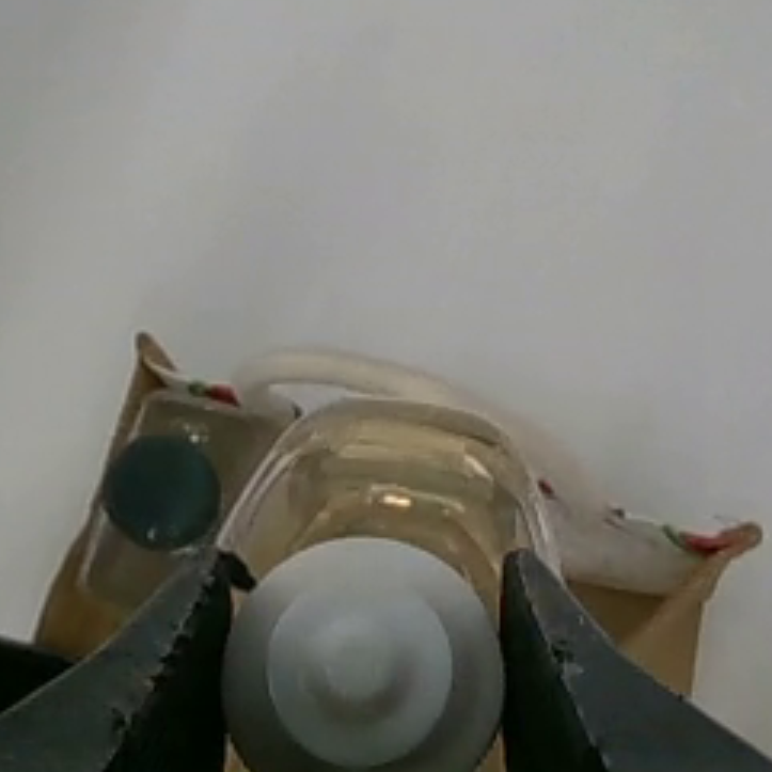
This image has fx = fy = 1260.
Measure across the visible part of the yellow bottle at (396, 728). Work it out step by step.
True size: about 2.6 cm
Endpoints: (229, 723), (495, 732)
Size in the image = sqrt((495 - 229)^2 + (732 - 723)^2) = 266 px
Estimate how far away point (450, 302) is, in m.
0.599
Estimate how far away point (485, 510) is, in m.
0.160
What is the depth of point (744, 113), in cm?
62.3
